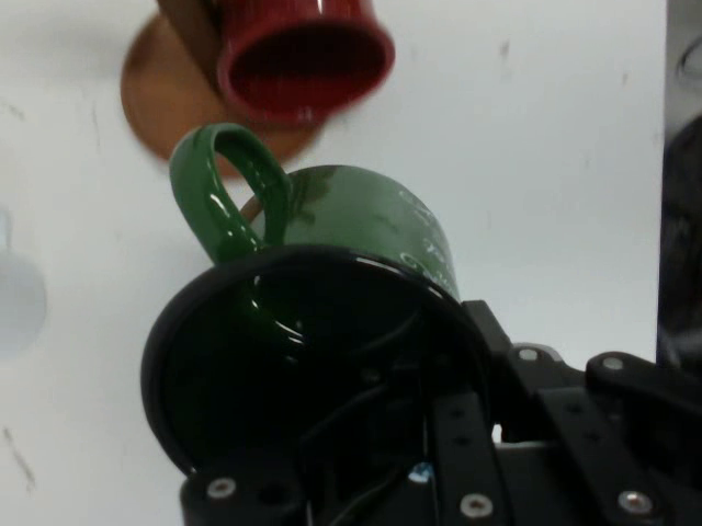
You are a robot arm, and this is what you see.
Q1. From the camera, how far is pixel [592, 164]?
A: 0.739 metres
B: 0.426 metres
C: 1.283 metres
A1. B

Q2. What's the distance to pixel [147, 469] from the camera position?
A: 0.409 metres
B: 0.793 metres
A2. A

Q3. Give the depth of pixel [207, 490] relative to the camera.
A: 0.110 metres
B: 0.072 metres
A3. A

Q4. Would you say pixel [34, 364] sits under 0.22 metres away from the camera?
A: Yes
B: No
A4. B

